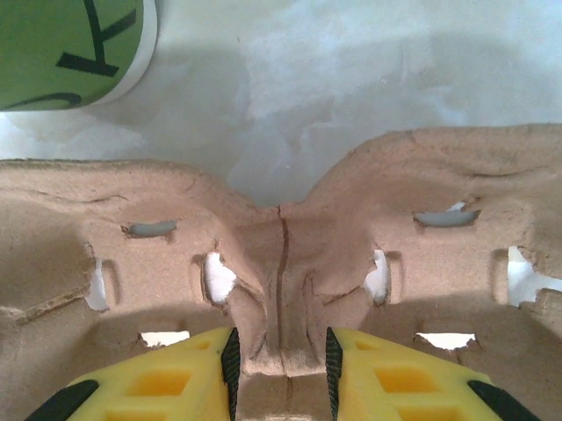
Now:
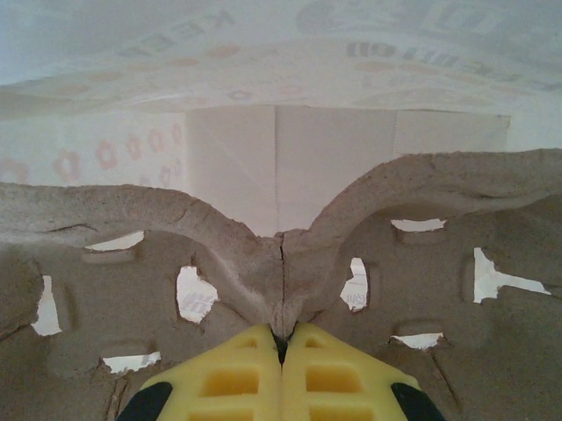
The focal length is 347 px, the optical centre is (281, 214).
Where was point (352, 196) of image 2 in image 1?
moved
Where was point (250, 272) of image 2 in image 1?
moved
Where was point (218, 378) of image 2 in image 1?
on the gripper
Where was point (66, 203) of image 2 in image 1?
moved
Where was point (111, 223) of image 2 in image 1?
moved
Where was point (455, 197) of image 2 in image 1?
moved
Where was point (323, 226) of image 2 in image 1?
moved
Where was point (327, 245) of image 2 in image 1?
moved
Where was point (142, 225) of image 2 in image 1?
moved
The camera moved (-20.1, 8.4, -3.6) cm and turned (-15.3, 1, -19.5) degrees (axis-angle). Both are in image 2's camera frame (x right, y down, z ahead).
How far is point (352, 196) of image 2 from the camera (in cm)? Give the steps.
Same point in image 1: it moved, so can't triangulate
Estimated depth ≈ 8.4 cm
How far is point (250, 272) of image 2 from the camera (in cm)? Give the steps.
Same point in image 1: it moved, so can't triangulate
Estimated depth ≈ 9.0 cm
